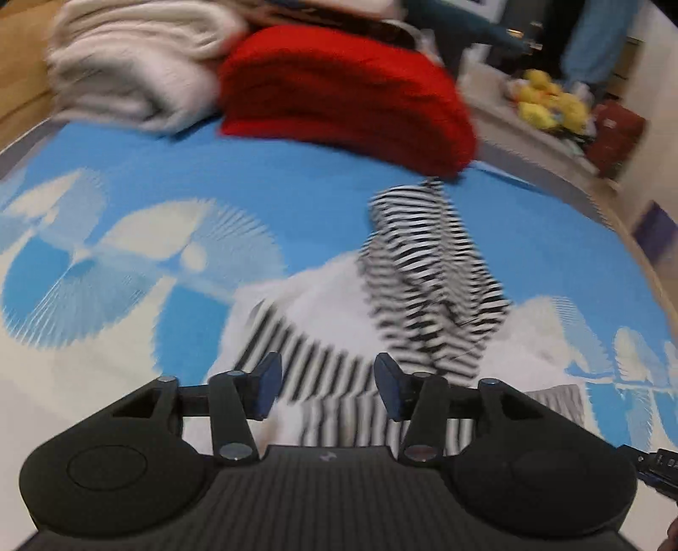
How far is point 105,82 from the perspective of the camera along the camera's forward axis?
19.44 inches

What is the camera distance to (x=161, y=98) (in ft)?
1.70

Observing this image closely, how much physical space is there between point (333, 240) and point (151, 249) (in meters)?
0.26

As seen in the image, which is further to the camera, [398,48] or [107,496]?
[398,48]

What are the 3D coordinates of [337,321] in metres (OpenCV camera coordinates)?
(0.004, 0.036, 0.355)

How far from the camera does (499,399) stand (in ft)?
0.26

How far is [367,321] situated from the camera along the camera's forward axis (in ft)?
1.19

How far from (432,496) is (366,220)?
49.0 centimetres

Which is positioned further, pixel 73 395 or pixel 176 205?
pixel 176 205

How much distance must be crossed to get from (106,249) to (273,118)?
0.44 meters

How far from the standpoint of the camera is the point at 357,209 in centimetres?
52.8

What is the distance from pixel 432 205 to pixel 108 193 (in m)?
0.58

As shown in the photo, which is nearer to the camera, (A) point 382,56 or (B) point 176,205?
(B) point 176,205

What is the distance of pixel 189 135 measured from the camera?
597mm

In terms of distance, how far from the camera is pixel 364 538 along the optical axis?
0.128ft

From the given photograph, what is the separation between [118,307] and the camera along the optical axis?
31.3 cm

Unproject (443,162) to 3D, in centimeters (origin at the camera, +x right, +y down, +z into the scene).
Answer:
(24.1, -27.9, 63.9)

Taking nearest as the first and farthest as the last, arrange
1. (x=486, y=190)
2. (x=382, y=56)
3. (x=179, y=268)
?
(x=179, y=268) < (x=382, y=56) < (x=486, y=190)

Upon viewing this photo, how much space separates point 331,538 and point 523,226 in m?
0.76

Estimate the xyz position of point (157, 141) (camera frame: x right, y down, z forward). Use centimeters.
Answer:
(-38.2, -31.7, 56.0)

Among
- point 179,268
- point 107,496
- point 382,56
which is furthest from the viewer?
point 382,56

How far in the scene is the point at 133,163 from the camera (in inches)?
19.57

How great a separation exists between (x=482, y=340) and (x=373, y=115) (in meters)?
0.47
